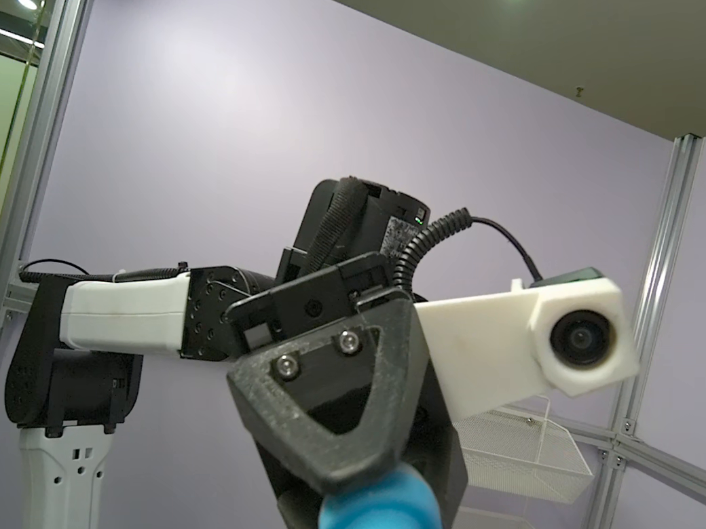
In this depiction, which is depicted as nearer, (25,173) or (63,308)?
(63,308)

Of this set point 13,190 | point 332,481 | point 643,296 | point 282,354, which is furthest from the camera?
point 643,296

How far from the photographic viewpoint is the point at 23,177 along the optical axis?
2.176ft

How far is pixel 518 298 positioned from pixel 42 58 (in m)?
0.747

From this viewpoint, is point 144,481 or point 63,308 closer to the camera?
point 63,308

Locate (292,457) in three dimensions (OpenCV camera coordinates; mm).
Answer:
(-13, 40, 98)

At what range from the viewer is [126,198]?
701 mm

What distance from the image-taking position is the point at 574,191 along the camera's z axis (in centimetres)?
80.7

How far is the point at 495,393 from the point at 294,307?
84mm

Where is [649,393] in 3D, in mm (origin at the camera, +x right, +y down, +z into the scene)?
(537, 218, 771)

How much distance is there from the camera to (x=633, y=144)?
82.7 centimetres

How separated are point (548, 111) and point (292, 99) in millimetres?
440

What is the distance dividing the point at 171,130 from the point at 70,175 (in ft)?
0.498

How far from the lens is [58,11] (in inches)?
26.65

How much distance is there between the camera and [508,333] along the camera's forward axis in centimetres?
17.1

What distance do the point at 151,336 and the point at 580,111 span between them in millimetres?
788

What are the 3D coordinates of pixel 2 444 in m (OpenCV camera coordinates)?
(-0.490, 0.239, 0.655)

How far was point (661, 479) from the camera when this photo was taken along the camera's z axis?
0.697 meters

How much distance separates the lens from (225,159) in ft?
2.371

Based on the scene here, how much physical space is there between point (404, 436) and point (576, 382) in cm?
9.4

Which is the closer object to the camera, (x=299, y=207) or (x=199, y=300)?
(x=199, y=300)

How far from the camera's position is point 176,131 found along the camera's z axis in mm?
714

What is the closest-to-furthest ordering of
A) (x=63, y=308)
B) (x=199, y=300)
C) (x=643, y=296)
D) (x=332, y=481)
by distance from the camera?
(x=332, y=481) → (x=199, y=300) → (x=63, y=308) → (x=643, y=296)
